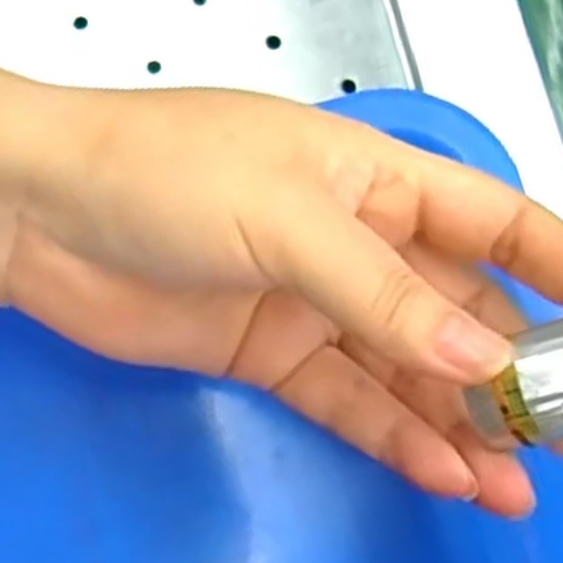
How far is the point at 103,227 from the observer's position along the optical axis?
0.676 ft

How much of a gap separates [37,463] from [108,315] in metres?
0.081

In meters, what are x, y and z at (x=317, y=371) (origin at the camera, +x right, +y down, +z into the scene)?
(0.008, 0.021, 0.239)

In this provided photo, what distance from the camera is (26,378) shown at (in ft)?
0.946

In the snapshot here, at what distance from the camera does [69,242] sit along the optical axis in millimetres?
211

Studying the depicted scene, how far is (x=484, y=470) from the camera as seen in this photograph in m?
0.217

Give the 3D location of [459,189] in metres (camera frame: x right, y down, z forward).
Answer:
(0.040, -0.021, 0.229)

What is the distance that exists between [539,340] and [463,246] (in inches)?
1.19

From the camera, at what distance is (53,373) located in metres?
0.290

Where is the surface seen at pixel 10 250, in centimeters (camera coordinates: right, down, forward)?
(-6.0, -0.7, 21.8)

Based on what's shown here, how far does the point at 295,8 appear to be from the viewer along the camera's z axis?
320mm

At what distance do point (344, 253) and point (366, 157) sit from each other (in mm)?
30

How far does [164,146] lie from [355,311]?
52 millimetres

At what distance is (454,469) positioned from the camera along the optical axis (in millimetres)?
218

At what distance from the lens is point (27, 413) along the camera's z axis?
289 millimetres

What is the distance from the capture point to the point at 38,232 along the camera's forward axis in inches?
8.36

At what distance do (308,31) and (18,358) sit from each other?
0.137 meters

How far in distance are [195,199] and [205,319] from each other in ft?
0.139
